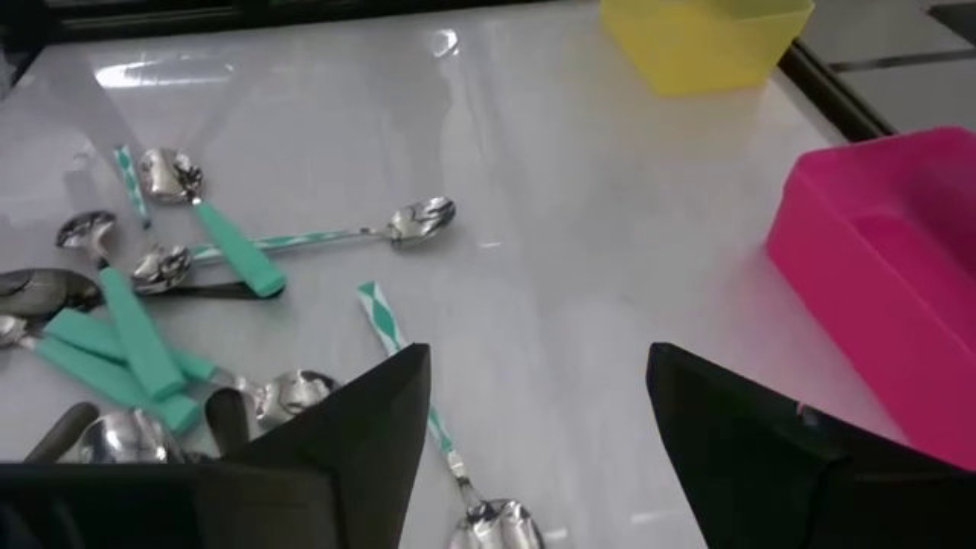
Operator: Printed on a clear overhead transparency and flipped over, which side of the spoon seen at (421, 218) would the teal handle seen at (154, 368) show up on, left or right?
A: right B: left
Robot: A
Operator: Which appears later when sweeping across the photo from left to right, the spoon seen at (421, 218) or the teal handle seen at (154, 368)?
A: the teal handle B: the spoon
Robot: B
